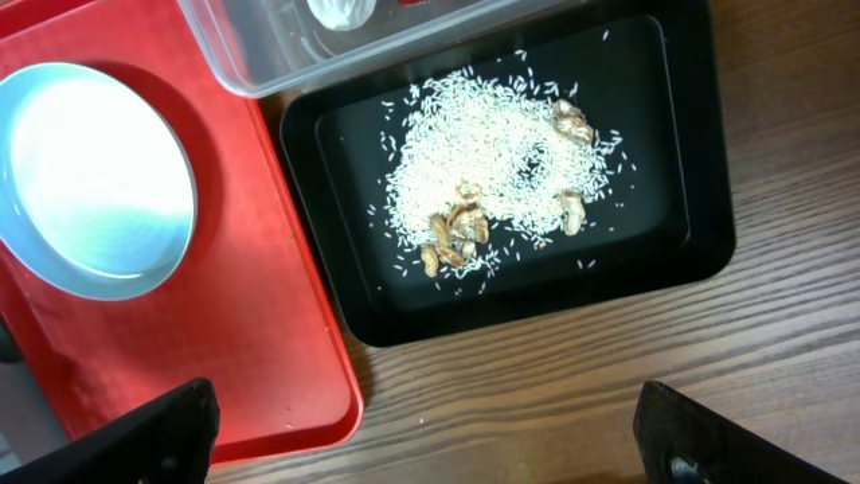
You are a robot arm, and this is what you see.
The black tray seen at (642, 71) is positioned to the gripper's right.
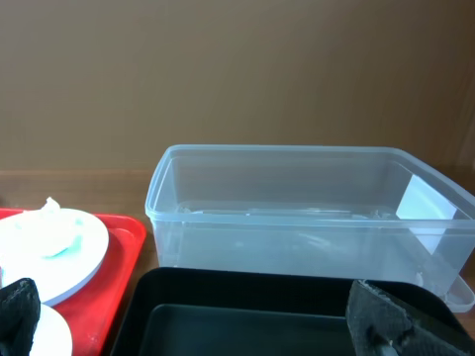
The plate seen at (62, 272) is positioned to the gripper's left.
